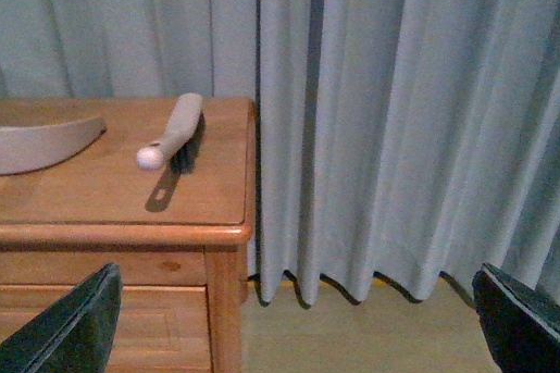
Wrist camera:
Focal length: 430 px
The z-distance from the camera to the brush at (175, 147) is 496 mm.
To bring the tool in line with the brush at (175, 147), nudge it left.
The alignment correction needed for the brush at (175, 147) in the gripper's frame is 104 mm to the left and 144 mm down.
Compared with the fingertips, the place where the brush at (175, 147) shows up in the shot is higher.
